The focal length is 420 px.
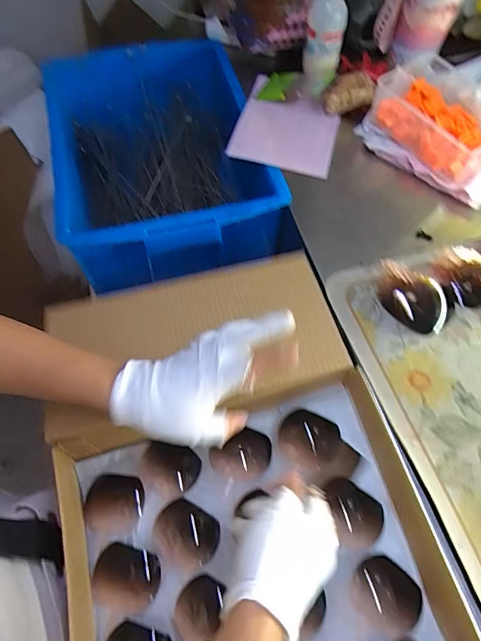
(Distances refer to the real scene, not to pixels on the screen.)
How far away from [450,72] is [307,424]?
0.569m

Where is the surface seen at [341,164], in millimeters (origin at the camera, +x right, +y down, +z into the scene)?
(152, -236, 635)

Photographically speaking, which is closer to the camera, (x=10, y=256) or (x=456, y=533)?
(x=456, y=533)

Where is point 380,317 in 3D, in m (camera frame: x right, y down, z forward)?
(0.159, -0.003, 0.476)

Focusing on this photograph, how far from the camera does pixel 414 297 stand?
483 mm

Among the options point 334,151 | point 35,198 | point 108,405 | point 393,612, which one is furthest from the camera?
point 35,198

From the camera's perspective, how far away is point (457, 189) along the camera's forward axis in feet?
1.848

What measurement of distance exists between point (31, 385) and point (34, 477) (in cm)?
26.1

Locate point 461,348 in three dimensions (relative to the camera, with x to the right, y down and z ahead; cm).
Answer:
(23.9, 3.1, 45.3)

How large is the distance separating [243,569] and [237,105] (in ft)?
2.056

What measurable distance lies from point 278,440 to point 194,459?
9.7cm

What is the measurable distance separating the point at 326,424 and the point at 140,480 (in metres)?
0.216

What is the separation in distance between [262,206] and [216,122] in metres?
0.311

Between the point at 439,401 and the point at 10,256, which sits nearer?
the point at 439,401

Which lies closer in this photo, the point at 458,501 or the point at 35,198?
the point at 458,501

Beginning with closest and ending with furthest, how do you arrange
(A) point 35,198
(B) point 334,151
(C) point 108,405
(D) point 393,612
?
(C) point 108,405 → (D) point 393,612 → (B) point 334,151 → (A) point 35,198

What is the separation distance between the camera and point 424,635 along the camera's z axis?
1.254ft

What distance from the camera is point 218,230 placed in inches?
21.33

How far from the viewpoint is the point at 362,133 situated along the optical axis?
0.624m

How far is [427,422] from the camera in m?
0.417

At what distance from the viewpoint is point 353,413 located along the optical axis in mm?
470

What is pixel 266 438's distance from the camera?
18.72 inches

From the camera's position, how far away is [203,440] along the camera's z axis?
360 millimetres
